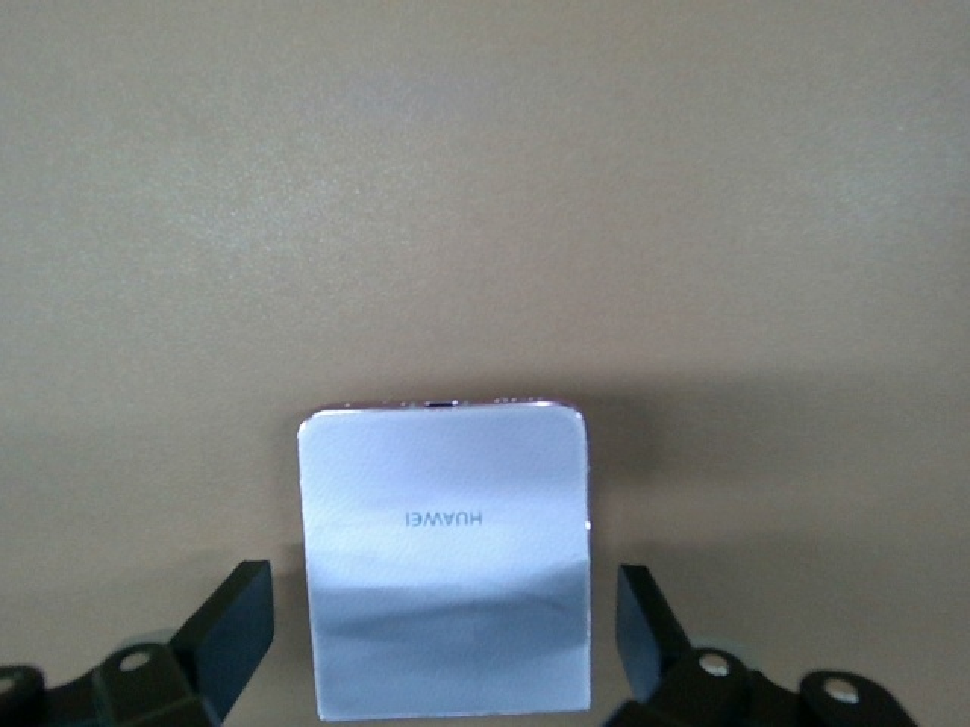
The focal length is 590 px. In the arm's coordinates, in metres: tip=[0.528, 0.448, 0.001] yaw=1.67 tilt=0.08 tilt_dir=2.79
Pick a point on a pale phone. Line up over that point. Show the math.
Pale phone: pixel (443, 553)
Going straight down, the gripper lands at: (450, 579)
Offset right in the image ≈ -0.001 m
Offset up in the image ≈ 0.015 m
Image right, in the arm's axes = (cos(yaw), sin(yaw)) = (cos(1.67), sin(1.67)) = (-0.099, 0.995)
Image up, in the arm's axes = (-sin(yaw), cos(yaw)) = (-0.995, -0.099)
Move = offset right × image right + offset up × image up = -0.001 × (-0.099, 0.995) + 0.015 × (-0.995, -0.099) = (-0.015, -0.002) m
New position = tip + move = (0.528, 0.448) + (-0.015, -0.002) = (0.513, 0.446) m
Length of the move = √((-0.015)² + (-0.002)²) = 0.015 m
Lined up before the move (within 0.02 m)? 0.015 < 0.02, so yes
